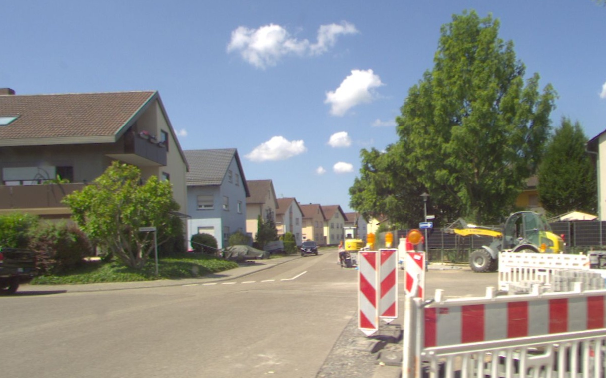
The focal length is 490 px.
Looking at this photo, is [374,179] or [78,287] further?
[374,179]

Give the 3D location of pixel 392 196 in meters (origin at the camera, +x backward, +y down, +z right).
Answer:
(-31.90, 0.48, 5.94)

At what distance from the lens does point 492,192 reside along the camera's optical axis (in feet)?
92.6

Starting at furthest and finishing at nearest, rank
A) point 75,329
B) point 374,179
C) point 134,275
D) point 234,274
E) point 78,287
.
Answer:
point 374,179 > point 234,274 > point 134,275 > point 78,287 > point 75,329

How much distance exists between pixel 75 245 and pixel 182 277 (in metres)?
4.58

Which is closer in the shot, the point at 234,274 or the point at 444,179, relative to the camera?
the point at 234,274

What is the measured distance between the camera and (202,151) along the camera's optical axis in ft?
171

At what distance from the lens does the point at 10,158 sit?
93.5ft

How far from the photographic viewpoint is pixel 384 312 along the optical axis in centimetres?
732

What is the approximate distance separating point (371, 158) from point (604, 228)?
50.3 ft

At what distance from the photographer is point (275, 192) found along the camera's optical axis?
244 feet

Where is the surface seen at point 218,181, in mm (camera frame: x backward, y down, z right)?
(-46106, -645, -7689)

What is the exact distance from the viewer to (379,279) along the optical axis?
677cm

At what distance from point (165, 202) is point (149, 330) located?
48.3ft

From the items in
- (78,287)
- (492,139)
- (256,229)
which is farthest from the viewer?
(256,229)

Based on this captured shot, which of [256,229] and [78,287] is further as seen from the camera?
[256,229]

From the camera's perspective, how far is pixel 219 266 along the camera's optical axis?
26776mm

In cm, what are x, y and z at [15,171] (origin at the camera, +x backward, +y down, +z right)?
(-2847, -83, -1561)

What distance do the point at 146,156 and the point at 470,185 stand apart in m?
18.6

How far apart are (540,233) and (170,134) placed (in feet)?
81.8

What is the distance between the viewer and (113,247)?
2443cm

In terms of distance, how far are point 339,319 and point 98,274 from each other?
48.3 feet

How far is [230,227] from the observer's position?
4931cm
